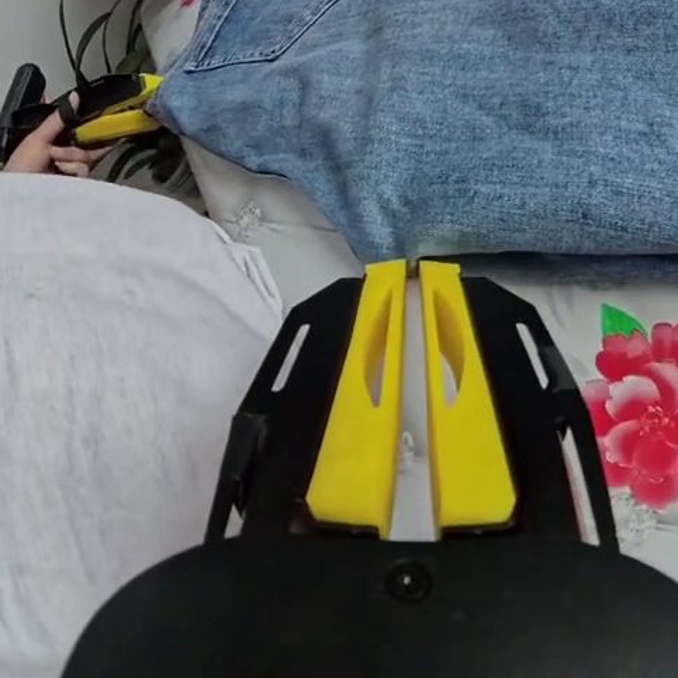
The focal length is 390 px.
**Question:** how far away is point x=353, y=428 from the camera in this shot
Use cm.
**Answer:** About 7.7 cm from the camera.

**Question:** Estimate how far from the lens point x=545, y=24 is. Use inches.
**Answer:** I'd estimate 5.9 in.

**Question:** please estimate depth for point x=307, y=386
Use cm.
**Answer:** It's roughly 8.6 cm from the lens.

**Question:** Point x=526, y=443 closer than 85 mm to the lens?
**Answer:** yes

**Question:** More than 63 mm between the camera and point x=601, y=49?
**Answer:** yes

